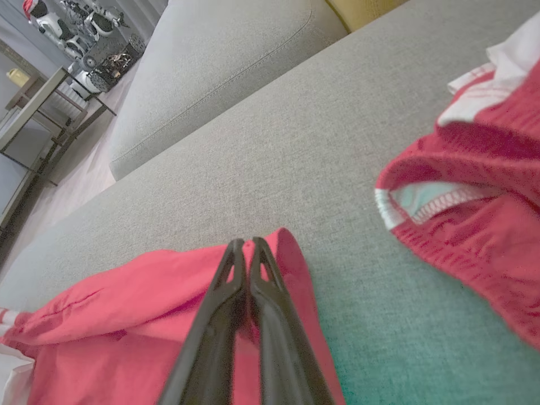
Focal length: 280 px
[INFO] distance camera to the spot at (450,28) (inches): 8.7
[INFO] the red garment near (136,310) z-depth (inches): 5.9
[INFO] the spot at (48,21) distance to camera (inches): 106.7
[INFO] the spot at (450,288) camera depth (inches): 4.8
